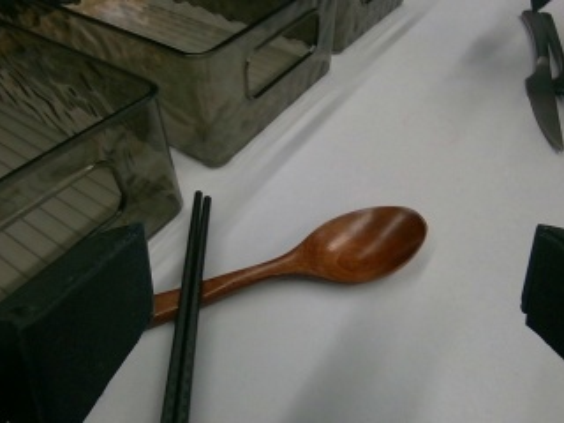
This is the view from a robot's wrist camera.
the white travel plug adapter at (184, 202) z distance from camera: Not in this picture.
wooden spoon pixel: (326, 252)
